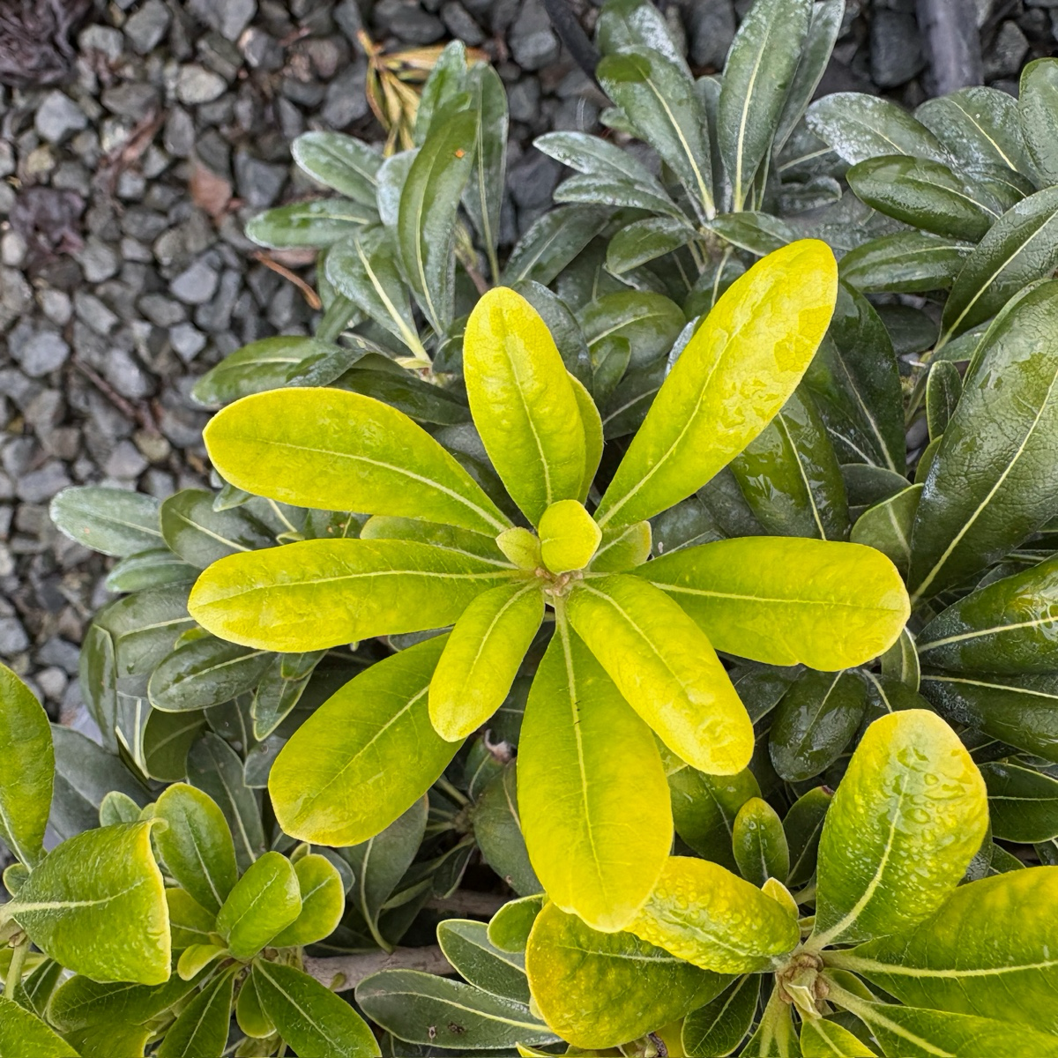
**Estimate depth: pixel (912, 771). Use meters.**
0.230 m

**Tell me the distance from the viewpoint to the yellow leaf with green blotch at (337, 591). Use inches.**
9.8 in

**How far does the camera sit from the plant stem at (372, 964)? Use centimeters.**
35.3 cm

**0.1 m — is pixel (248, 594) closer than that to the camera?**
Nope

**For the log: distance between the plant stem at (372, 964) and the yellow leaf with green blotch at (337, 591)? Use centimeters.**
14.7 cm

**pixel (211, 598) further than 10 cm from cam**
Yep

